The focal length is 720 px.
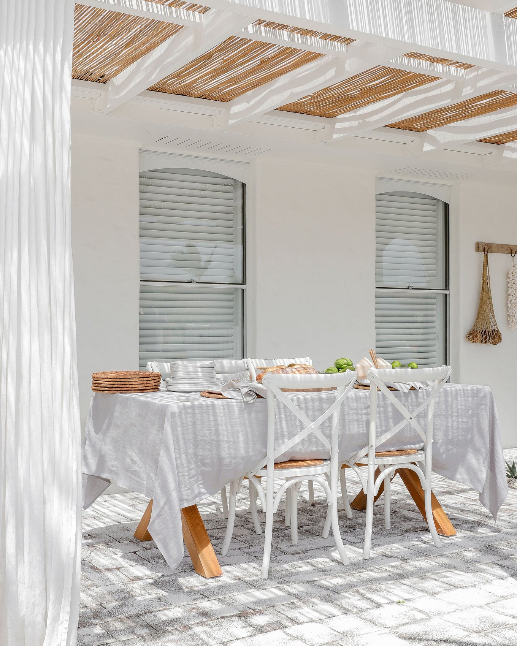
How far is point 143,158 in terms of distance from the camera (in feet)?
17.7

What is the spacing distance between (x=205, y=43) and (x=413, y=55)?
3.89ft

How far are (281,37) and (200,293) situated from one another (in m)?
2.47

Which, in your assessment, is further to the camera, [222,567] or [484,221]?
[484,221]

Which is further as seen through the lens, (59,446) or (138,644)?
(138,644)

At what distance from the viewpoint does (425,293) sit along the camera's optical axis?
6666 millimetres

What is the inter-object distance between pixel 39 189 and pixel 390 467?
2284mm

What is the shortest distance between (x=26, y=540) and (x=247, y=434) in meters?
1.39

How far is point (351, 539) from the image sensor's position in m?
3.82

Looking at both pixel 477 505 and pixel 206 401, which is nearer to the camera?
pixel 206 401

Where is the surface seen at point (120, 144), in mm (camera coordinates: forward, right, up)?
(5157, -992, 1288)

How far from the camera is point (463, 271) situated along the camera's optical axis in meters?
6.67

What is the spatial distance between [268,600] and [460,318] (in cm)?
433

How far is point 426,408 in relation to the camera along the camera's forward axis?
12.4 ft

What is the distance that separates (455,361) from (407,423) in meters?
3.30

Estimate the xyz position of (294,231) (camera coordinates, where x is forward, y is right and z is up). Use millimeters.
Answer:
(5881, 296, 752)

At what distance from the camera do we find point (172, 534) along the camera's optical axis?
3.03m

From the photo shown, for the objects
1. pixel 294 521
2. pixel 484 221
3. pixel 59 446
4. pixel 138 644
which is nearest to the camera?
pixel 59 446

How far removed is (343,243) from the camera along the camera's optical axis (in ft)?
20.0

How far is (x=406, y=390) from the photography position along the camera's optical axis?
367cm

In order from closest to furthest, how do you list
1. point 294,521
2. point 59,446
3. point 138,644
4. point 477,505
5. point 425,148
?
point 59,446 < point 138,644 < point 294,521 < point 477,505 < point 425,148

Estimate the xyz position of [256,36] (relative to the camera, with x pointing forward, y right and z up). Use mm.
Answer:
(3522, -12, 1414)

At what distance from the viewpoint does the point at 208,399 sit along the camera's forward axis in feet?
11.0
